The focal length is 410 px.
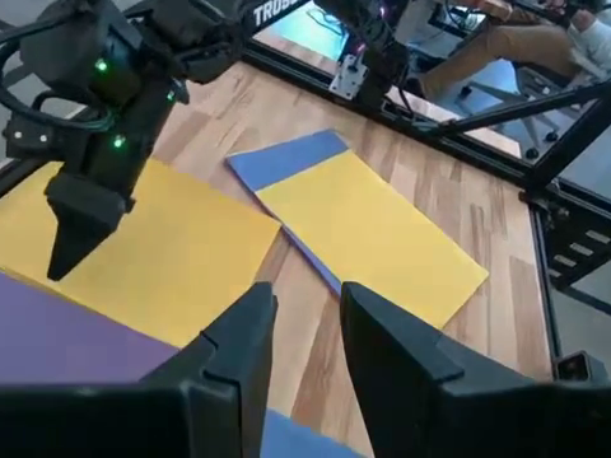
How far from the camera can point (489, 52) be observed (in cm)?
268.8

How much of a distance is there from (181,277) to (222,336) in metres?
0.420

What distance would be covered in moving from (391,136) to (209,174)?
1.346 feet

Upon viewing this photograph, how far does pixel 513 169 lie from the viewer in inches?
34.63

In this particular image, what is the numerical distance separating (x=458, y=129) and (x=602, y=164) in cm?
303.7

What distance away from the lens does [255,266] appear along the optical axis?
517 mm

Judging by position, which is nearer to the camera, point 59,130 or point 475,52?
point 59,130

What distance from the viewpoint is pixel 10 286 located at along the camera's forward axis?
0.394m

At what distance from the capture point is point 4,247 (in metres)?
0.418

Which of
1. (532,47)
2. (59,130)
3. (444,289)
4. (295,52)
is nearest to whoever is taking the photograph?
(59,130)

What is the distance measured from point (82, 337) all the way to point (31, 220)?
0.163 m

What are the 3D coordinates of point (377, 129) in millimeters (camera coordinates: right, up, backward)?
(143, 201, -846)

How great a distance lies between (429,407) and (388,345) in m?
0.015

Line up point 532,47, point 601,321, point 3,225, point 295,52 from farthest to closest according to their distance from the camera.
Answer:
1. point 532,47
2. point 601,321
3. point 295,52
4. point 3,225

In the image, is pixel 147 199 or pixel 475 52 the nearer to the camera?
pixel 147 199

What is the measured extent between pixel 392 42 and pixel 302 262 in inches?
16.55

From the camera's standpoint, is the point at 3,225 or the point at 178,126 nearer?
the point at 3,225

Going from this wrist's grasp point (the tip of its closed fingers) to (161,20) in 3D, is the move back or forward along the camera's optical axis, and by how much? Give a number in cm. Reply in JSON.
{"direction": "forward", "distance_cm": 22.3}

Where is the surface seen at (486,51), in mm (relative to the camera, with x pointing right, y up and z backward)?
(1135, 1117, -2683)

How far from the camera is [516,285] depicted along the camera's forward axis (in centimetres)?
66.6

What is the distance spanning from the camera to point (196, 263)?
0.489 m

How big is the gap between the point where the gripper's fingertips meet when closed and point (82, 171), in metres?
0.283

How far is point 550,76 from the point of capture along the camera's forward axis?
2.936 metres

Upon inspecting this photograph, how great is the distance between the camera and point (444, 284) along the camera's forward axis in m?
0.613

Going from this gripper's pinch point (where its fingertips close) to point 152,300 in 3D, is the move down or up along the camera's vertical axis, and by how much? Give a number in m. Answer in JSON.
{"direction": "down", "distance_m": 0.059}

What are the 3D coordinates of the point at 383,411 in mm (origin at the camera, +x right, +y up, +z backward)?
(15, -34, -78)

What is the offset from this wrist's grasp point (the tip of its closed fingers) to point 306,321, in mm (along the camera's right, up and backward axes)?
(-1, -91, -386)
